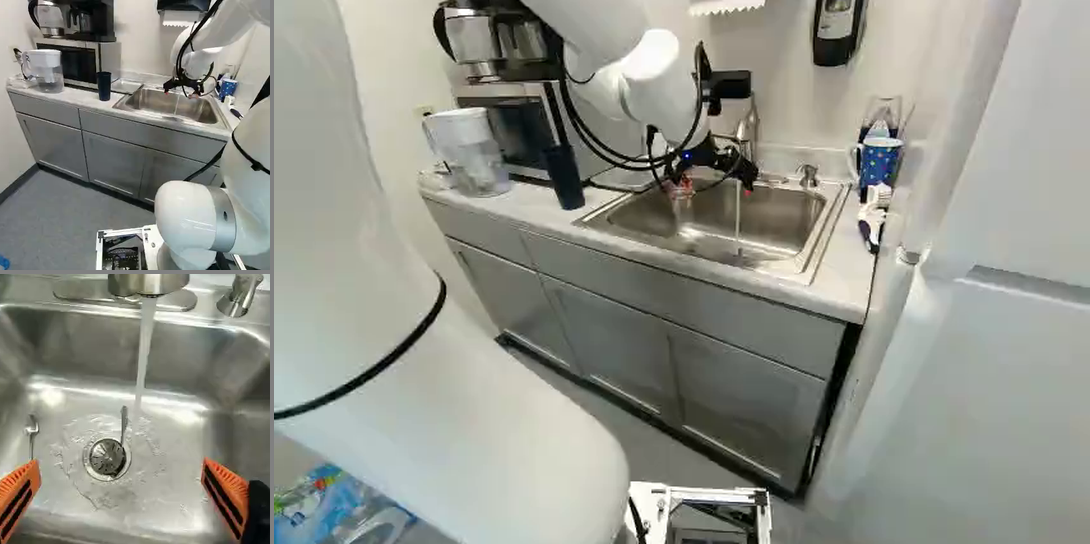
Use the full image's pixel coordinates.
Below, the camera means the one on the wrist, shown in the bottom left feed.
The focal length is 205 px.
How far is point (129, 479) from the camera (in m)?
0.47
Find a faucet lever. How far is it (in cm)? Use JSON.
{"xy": [241, 292], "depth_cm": 32.3}
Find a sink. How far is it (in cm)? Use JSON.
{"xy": [180, 504], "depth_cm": 43.8}
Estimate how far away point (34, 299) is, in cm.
37.8
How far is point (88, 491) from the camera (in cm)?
45.7
